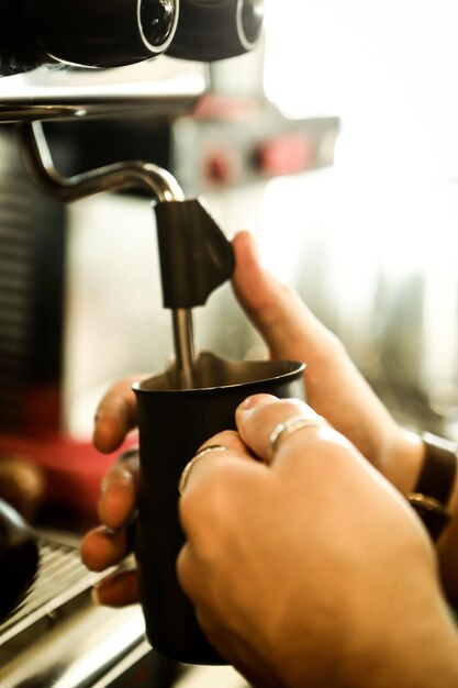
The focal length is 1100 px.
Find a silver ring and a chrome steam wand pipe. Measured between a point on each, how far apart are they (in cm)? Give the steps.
Silver ring: pixel (293, 428), depth ≈ 38.4 cm
Chrome steam wand pipe: pixel (110, 184), depth ≈ 45.7 cm
Offset across the image ≈ 12.0 cm
Depth offset = 45.7 - 38.4 = 7.3 cm
Straight-line distance = √(offset across the image² + depth offset²) = √(12.0² + 7.3²) = 14.0 cm
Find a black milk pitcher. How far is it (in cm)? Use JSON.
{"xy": [164, 469], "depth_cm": 40.7}
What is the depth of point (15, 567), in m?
0.46
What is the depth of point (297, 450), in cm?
37.4
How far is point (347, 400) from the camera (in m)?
0.56
